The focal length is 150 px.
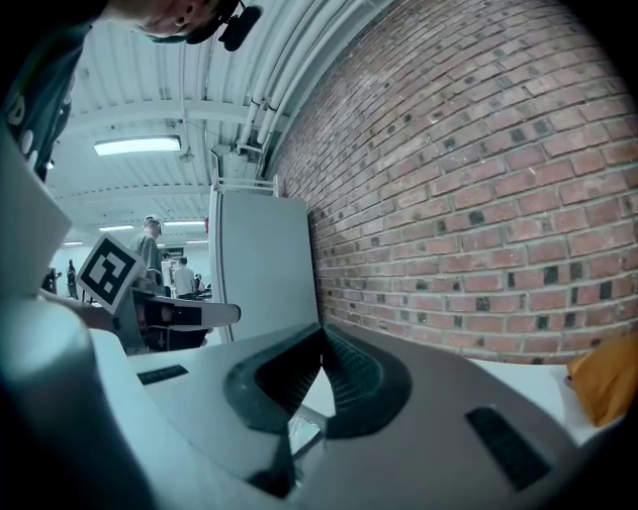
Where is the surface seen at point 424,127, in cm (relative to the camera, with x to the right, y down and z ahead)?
(35.0, -42.2, 35.2)

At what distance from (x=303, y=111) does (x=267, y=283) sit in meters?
1.44

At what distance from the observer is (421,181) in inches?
16.01

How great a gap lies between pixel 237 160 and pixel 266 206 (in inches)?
61.23

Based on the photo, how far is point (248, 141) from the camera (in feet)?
4.79

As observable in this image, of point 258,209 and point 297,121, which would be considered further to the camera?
point 297,121

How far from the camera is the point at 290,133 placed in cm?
128.3

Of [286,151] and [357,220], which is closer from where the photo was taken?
[357,220]

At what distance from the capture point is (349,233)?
0.72 metres

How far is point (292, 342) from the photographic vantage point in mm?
80

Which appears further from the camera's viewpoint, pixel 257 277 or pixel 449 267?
pixel 257 277

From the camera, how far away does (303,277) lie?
869mm

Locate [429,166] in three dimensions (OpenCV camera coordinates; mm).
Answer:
(347, -279, 374)

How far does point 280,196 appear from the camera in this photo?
57.63 inches

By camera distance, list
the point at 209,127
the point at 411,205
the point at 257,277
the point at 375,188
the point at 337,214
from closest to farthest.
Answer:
the point at 411,205 → the point at 375,188 → the point at 257,277 → the point at 337,214 → the point at 209,127

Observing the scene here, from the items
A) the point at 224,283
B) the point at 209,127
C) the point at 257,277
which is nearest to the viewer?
the point at 224,283

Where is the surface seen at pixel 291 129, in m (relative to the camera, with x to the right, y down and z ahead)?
(-0.280, -1.263, 1.264)

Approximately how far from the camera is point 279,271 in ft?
2.61

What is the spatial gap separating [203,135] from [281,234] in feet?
6.79

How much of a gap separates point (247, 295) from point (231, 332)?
0.20 m

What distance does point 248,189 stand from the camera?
52.42 inches

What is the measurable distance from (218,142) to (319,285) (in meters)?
2.35

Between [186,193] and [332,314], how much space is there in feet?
11.47
